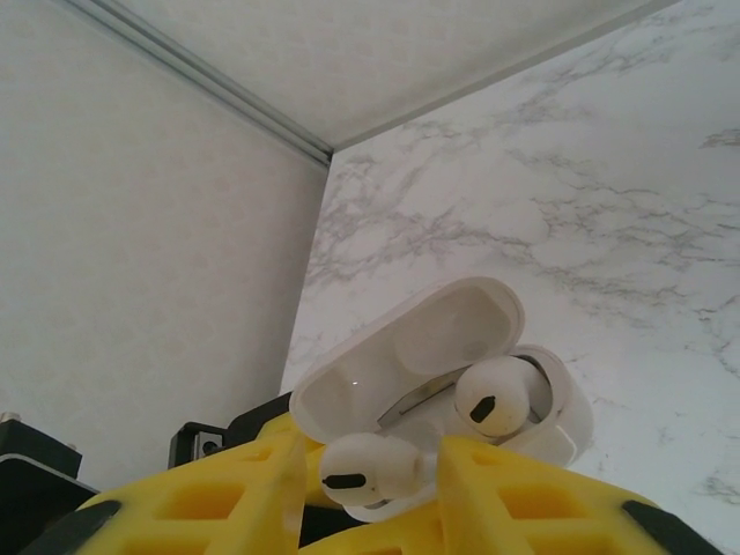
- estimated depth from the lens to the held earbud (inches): 4
